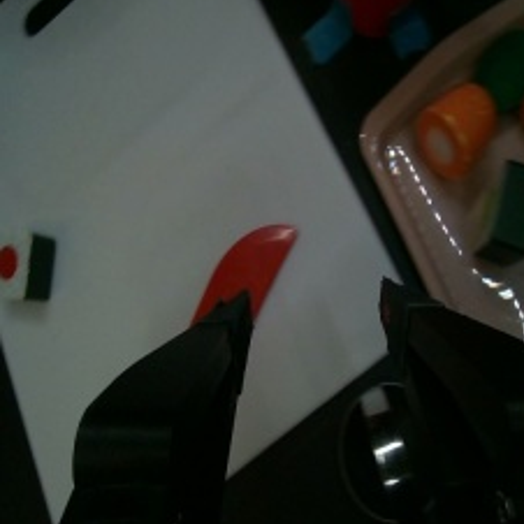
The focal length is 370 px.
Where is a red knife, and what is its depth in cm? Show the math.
Pixel: (244, 270)
Endpoints: (218, 262), (270, 288)
Size in the image = √((270 - 218)² + (288 - 262)²) = 58 px
True size ≈ 4.0 cm
Distance from the camera = focal length · true size / size in the image = 370 · 4.0 / 58 = 25.5 cm
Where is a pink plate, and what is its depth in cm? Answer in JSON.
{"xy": [453, 184], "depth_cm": 23.5}
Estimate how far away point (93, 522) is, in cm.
6.7
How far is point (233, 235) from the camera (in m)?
0.255
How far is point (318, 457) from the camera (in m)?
0.223
